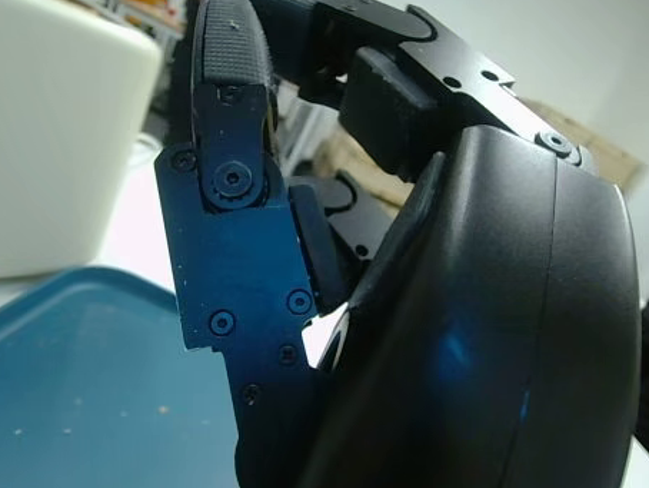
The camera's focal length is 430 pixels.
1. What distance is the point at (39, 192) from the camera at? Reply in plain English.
The depth is 0.256 m.
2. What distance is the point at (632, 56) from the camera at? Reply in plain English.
The depth is 3.236 m.
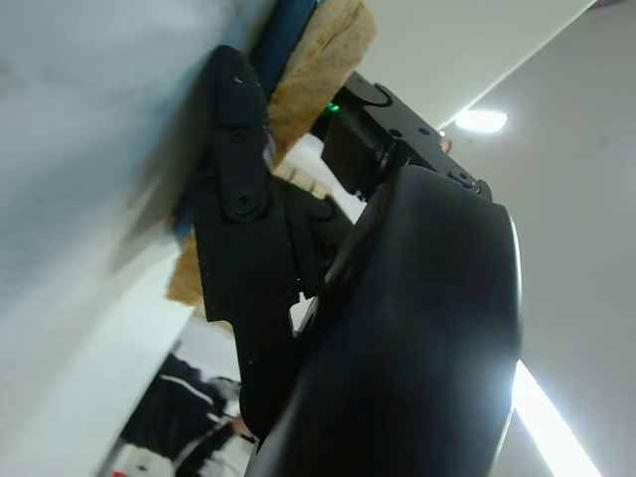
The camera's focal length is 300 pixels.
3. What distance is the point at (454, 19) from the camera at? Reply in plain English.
The depth is 0.247 m.
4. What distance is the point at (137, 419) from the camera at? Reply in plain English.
The depth is 1.171 m.
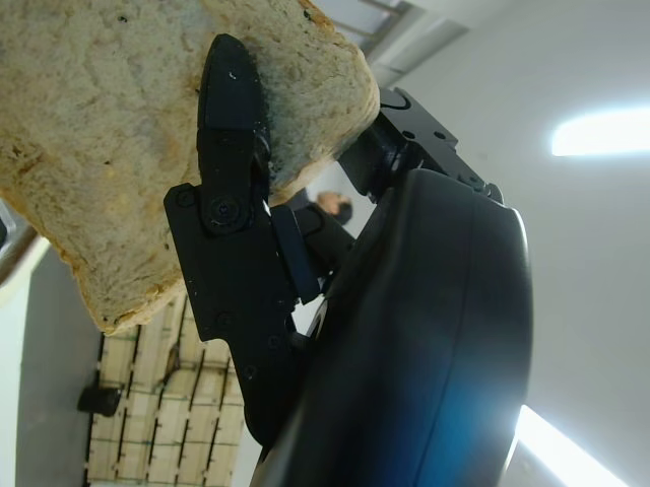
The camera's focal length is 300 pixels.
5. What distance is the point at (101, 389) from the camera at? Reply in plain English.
The depth is 2.348 m.
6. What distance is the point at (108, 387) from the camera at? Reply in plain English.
The depth is 2.397 m.
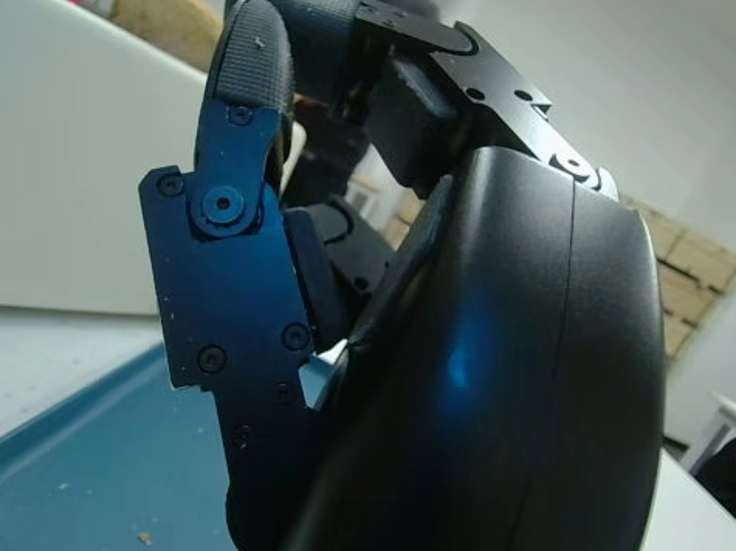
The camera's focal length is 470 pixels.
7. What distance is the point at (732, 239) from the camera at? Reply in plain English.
The depth is 3.236 m.
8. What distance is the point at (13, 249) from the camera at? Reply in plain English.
The depth is 0.250 m.
